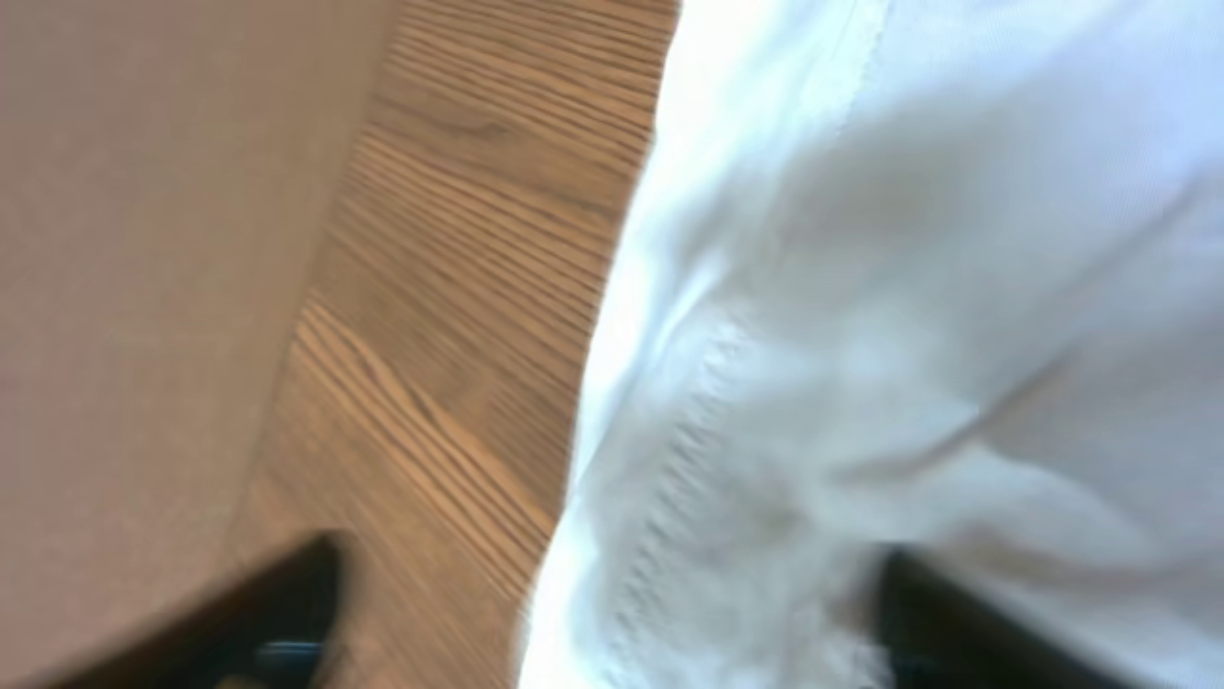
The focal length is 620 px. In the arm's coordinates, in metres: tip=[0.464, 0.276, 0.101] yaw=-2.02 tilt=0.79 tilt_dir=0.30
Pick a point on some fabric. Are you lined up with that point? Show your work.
Fabric: at (907, 362)
Spot straight below the gripper: (764, 510)
Offset right in the picture ~ 0.033 m
Offset up in the picture ~ 0.034 m
Picture right, in the arm's axes = (cos(yaw), sin(yaw)) = (cos(-2.02), sin(-2.02)) = (-0.434, -0.901)
Picture up, in the arm's axes = (-sin(yaw), cos(yaw)) = (0.901, -0.434)
Move = offset right * picture right + offset up * picture up = 0.033 * (-0.434, -0.901) + 0.034 * (0.901, -0.434) = (0.016, -0.044) m
New position = tip + move = (0.464, 0.276) + (0.016, -0.044) = (0.480, 0.232) m
Distance to move = sqrt(0.016**2 + (-0.044)**2) = 0.047 m
Lined up (within 0.02 m)? 0.047 >= 0.02, so no
